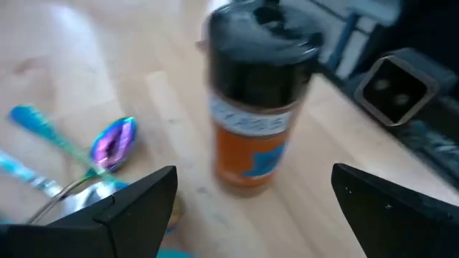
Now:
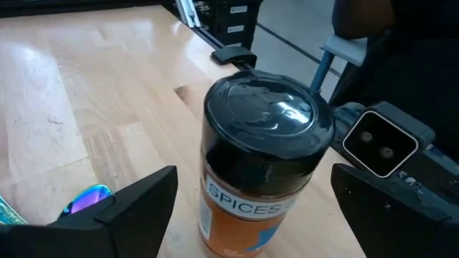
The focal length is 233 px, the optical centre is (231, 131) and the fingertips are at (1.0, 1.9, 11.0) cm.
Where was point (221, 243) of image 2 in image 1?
[225, 165]
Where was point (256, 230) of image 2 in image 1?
[257, 149]
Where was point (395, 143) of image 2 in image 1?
[411, 89]
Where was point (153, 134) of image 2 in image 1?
[174, 81]
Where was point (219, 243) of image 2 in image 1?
[224, 166]
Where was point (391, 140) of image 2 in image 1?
[407, 85]
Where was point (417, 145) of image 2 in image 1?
[435, 89]
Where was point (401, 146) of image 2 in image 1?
[417, 92]
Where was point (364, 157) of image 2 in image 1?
[379, 105]
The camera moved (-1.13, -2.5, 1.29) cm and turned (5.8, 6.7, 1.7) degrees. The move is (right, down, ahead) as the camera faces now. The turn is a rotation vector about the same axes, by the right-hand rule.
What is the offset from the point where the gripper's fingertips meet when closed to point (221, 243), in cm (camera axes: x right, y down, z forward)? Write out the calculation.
Same point in image 1: (225, 165)
Lens distortion: small
Corrected for the turn = (225, 165) rotated by (-5.8, -6.7, -1.7) degrees = (199, 191)
Parallax in y = 191 - 243 = -52 px
Pixels from centre = 191 - 131 = 60 px
Depth = (focal length · move down - pixels from centre · move ahead) / parallax = (233 · (-2.5) - 60 · 1.29) / (-52) = (-582.5 - 77.4) / (-52) = -659.9 / (-52) = 12.7 cm
Right of the camera = (x - centre x) · depth / focal length = (221 - 231) · 12.7 / 233 = -0.5 cm
Down from the camera = (y - centre y) · depth / focal length = (243 - 131) · 12.7 / 233 = 6.1 cm
Offset = (right, down, depth) - fingertips = (-0.5, 6.1, 12.7) - (1.0, 1.9, 11.0) = (-1.5, 4.2, 1.7) cm
If I closed now, would that point be between the fingertips? no
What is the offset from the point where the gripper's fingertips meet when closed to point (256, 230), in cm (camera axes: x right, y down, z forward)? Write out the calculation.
Same point in image 1: (257, 149)
Lens distortion: small
Corrected for the turn = (257, 149) rotated by (-5.8, -6.7, -1.7) degrees = (231, 172)
Parallax in y = 172 - 230 = -58 px
Pixels from centre = 172 - 131 = 41 px
Depth = (focal length · move down - pixels from centre · move ahead) / parallax = (233 · (-2.5) - 41 · 1.29) / (-58) = (-582.5 - 52.89) / (-58) = -635.39 / (-58) = 11.0 cm
Right of the camera = (x - centre x) · depth / focal length = (256 - 231) · 11.0 / 233 = 1.2 cm
Down from the camera = (y - centre y) · depth / focal length = (230 - 131) · 11.0 / 233 = 4.7 cm
Offset = (right, down, depth) - fingertips = (1.2, 4.7, 11.0) - (1.0, 1.9, 11.0) = (0.2, 2.8, 0.0) cm
If I closed now, would that point be between the fingertips? no
